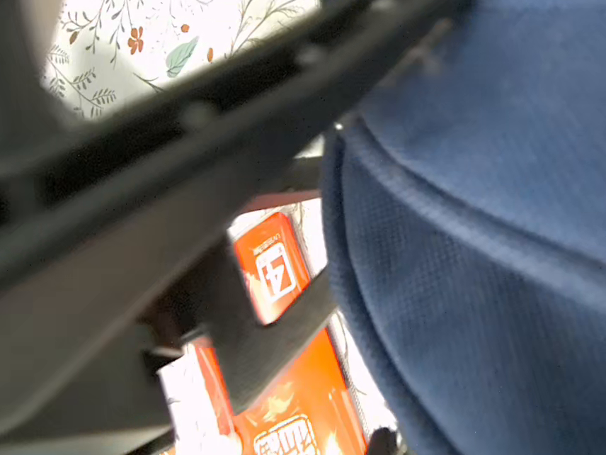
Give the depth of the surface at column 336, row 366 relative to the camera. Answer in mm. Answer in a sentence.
From the lens, the surface at column 336, row 366 is about 215 mm away.

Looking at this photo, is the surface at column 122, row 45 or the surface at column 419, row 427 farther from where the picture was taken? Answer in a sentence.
For the surface at column 122, row 45 versus the surface at column 419, row 427, the deeper object is the surface at column 122, row 45.

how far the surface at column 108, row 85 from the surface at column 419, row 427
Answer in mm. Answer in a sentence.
distance from the surface at column 108, row 85 to the surface at column 419, row 427 is roughly 350 mm

